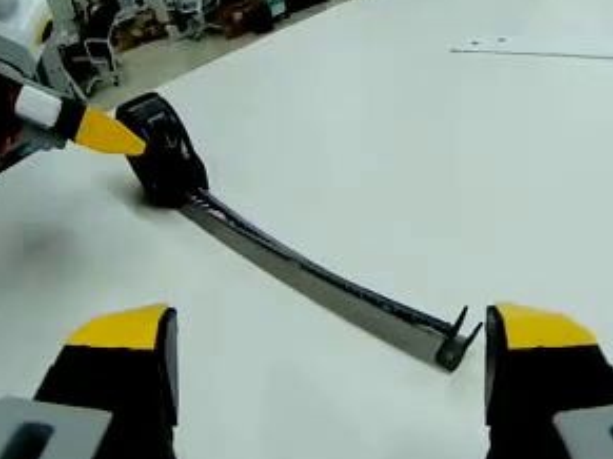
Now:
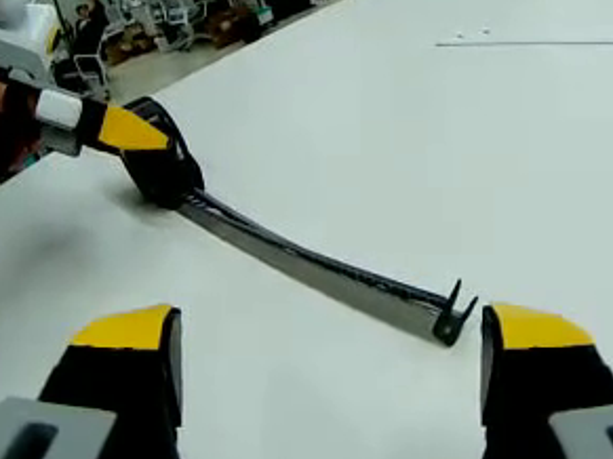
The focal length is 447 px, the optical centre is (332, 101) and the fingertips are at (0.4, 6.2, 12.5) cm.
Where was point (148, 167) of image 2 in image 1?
[151, 163]
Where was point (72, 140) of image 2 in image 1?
[53, 136]
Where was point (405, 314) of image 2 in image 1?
[408, 336]
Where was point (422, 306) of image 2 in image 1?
[426, 330]
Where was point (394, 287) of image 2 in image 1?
[400, 309]
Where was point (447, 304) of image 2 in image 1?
[451, 330]
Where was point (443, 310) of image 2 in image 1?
[447, 336]
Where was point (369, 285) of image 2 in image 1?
[374, 305]
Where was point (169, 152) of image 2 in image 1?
[173, 151]
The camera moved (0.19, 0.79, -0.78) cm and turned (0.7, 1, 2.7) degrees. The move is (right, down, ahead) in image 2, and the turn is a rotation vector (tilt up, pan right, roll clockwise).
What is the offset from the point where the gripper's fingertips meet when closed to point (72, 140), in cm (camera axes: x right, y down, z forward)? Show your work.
Same point in image 1: (53, 136)
Lens distortion: too large to triangulate
Depth by eye ~ 28.7 cm
Right of the camera ~ -19.1 cm
Down from the camera ~ 2.8 cm
From the fingertips = (right, down, depth) - fingertips = (-19.1, 2.8, 28.7) - (0.4, 6.2, 12.5) = (-19.5, -3.4, 16.2) cm
Between the fingers? no
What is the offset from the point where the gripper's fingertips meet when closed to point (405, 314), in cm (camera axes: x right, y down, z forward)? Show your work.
Same point in image 1: (408, 336)
Lens distortion: too large to triangulate
Depth by eye ~ 19.1 cm
Right of the camera ~ 3.4 cm
Down from the camera ~ 10.0 cm
From the fingertips = (right, down, depth) - fingertips = (3.4, 10.0, 19.1) - (0.4, 6.2, 12.5) = (3.0, 3.8, 6.6) cm
Between the fingers? no
